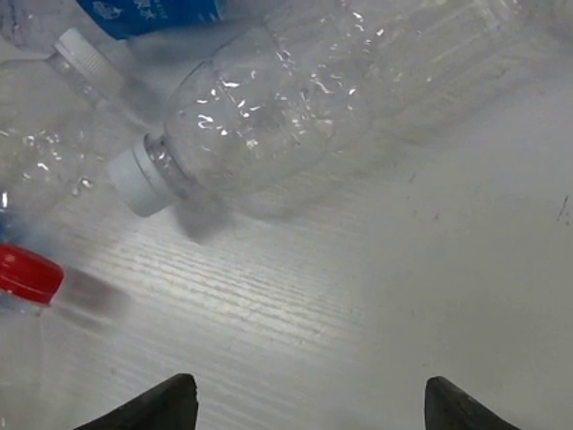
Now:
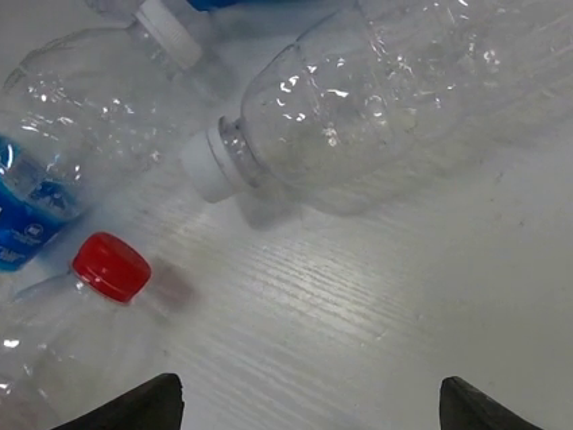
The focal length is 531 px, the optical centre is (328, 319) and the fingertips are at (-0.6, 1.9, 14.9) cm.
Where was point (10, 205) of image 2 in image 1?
out of view
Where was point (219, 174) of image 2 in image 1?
[146, 185]
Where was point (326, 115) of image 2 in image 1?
[245, 126]
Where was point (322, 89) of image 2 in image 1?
[238, 100]
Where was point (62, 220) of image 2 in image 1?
out of view
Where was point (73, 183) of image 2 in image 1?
[1, 211]
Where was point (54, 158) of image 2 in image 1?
out of view
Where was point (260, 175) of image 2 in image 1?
[189, 187]
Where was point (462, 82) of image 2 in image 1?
[366, 88]
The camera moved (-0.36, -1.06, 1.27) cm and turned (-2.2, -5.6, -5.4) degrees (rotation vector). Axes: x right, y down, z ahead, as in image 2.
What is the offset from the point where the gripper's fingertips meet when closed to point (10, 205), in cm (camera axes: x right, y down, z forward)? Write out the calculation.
Match in image 1: out of view, so can't triangulate
Depth by eye ≈ 24.0 cm
Right of the camera ≈ -14.6 cm
Down from the camera ≈ -5.2 cm
Offset = (right, down, depth) - fingertips = (-14.6, -5.2, 24.0) - (-0.6, 1.9, 14.9) = (-14.0, -7.1, 9.1) cm
Between the fingers? no
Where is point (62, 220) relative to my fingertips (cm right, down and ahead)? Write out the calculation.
Match in image 1: out of view, so can't triangulate
Depth by eye ≈ 26.5 cm
Right of the camera = (x - centre x) * depth / focal length = (62 - 328) * 26.5 / 531 = -13.3 cm
Down from the camera = (y - centre y) * depth / focal length = (220 - 319) * 26.5 / 531 = -4.9 cm
Offset = (right, down, depth) - fingertips = (-13.3, -4.9, 26.5) - (-0.6, 1.9, 14.9) = (-12.7, -6.8, 11.6) cm
Between the fingers? no
